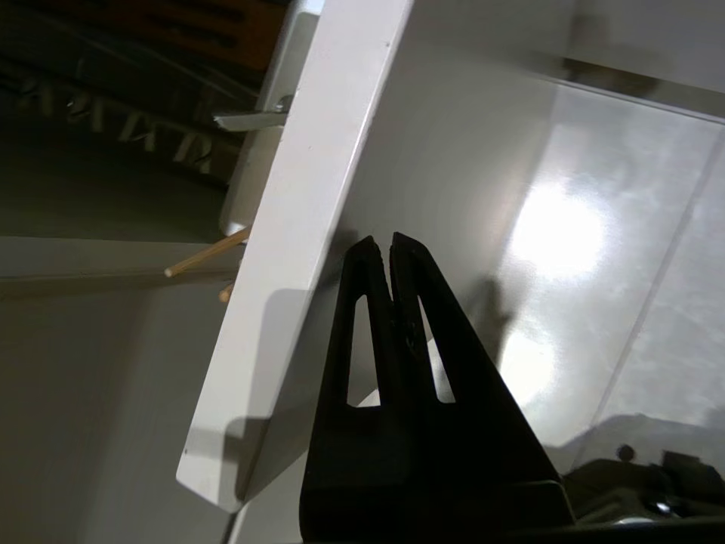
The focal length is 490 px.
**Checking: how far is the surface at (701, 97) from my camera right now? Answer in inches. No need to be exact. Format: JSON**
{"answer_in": 28}

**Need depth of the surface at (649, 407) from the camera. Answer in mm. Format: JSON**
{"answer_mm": 804}

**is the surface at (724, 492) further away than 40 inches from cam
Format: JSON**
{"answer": false}

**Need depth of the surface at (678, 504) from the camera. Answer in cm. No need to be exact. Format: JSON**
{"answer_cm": 63}

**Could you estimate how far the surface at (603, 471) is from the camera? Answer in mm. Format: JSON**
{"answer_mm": 806}

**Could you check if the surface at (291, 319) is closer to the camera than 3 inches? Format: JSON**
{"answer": false}

